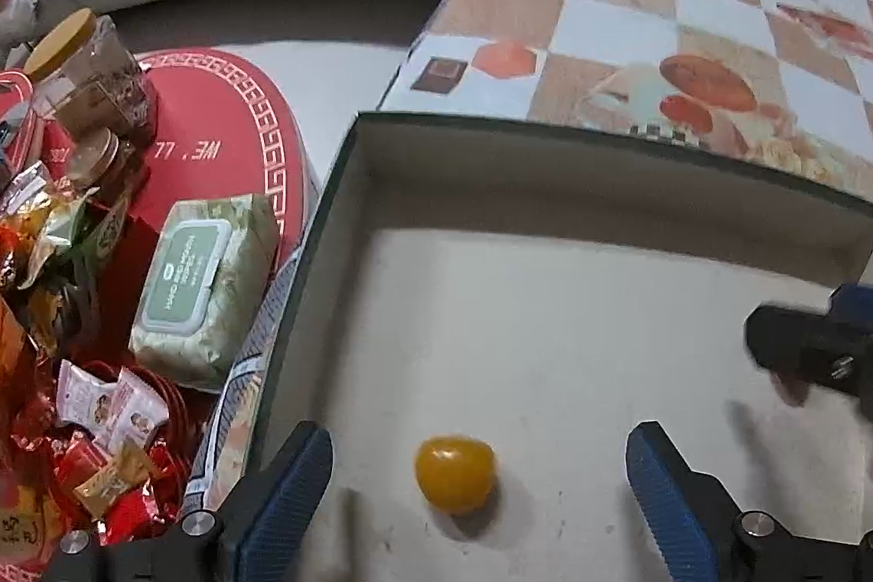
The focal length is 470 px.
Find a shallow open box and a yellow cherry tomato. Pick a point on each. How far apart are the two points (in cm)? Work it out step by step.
Shallow open box: pixel (350, 177), depth ~ 14.9 cm
Yellow cherry tomato: pixel (455, 475), depth ~ 11.7 cm
Difference across the image ~ 9.4 cm
Depth difference = 14.9 - 11.7 = 3.2 cm
Total distance = sqrt(difference across the image**2 + depth difference**2) = sqrt(9.4**2 + 3.2**2) = 9.9 cm
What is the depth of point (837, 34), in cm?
23.3
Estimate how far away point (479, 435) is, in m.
0.139
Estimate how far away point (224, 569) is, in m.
0.064
